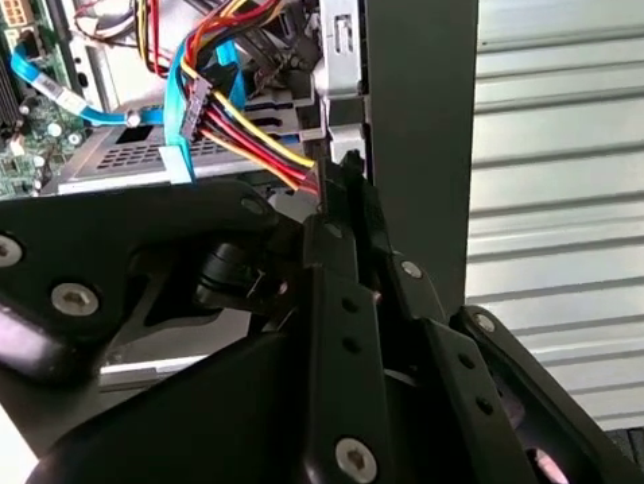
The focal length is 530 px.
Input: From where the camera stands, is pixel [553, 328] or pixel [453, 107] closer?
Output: Pixel [453, 107].
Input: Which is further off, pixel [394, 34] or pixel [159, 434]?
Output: Pixel [394, 34].
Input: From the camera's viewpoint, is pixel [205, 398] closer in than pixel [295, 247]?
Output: Yes.
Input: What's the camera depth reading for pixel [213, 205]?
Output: About 10.6 cm.
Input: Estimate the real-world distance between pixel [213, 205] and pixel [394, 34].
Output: About 9.4 cm.
